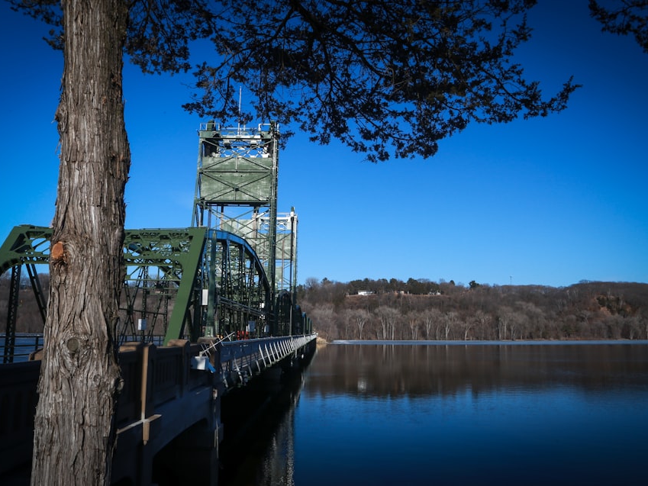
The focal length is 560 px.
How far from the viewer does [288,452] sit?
1727 centimetres

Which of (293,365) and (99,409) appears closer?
(99,409)

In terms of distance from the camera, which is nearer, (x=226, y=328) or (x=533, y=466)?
(x=533, y=466)

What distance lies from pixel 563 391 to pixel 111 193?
32384mm

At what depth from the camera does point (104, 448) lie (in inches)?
135

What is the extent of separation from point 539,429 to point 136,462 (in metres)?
17.3

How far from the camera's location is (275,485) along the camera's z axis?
528 inches

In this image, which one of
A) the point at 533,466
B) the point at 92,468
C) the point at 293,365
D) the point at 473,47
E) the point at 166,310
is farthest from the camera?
the point at 293,365

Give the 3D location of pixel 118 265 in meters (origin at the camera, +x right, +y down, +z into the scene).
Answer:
(-1.36, 0.15, 3.72)

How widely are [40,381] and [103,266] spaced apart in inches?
30.7

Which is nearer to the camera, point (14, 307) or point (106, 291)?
point (106, 291)

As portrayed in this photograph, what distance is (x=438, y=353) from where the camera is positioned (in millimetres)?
71863

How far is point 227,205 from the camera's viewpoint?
3926cm

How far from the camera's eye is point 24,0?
6491mm

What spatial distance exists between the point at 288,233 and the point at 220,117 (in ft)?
163

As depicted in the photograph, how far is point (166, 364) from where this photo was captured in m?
9.18

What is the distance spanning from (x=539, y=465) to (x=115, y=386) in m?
14.9

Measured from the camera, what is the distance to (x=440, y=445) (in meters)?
17.7

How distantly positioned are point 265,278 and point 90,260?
31704 millimetres

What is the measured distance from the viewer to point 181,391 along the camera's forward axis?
987cm

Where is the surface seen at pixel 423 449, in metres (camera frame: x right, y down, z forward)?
(3.06, 6.36, 17.17)

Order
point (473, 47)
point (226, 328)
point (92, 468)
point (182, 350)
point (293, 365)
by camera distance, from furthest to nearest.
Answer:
point (293, 365), point (226, 328), point (182, 350), point (473, 47), point (92, 468)

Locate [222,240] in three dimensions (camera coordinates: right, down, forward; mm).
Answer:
(-4602, -105, 25496)
